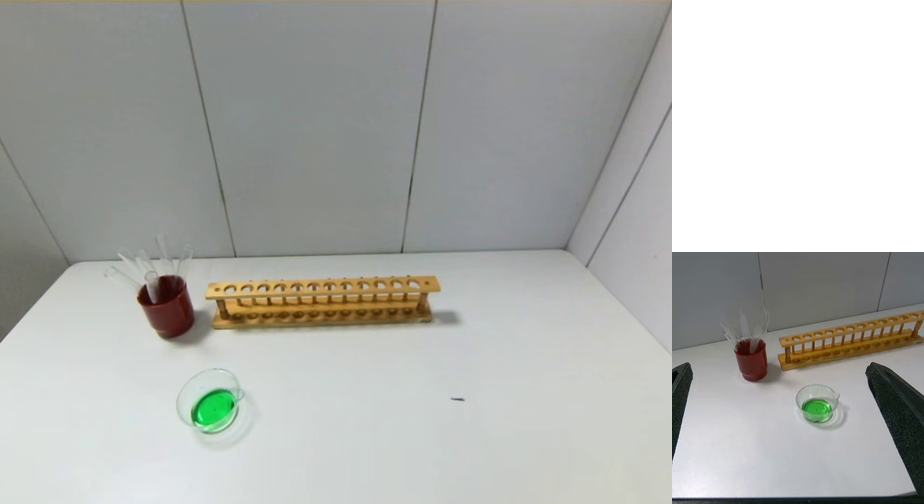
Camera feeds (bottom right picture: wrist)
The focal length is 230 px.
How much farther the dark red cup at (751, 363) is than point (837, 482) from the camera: 161mm.
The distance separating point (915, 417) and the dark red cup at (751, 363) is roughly 500mm.
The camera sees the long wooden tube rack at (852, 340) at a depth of 659mm.
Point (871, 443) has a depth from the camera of 455mm.
